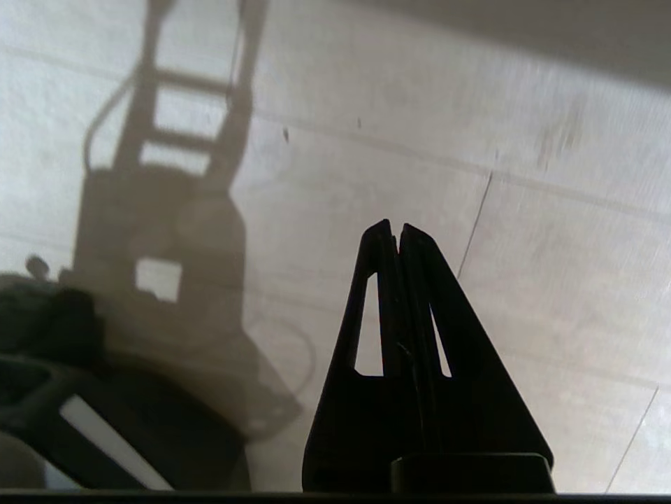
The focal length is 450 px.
### Which is the more distant of pixel (x=41, y=363) and pixel (x=556, y=415)?
Pixel (x=556, y=415), it's more distant.

### How much deeper does pixel (x=257, y=355) sit in the image than pixel (x=426, y=138)?
It's 8.4 centimeters deeper.

### Could you estimate how far pixel (x=602, y=365) is from the camera?
Looks like 52.8 centimeters.

### distance camera pixel (x=345, y=248)
Estimated at 50.9 centimeters.

### depth from camera for pixel (x=176, y=393)
It's roughly 56.8 centimeters from the lens.

### Say how far pixel (x=556, y=415) is from pixel (x=176, y=393).
I'd say 47.7 centimeters.

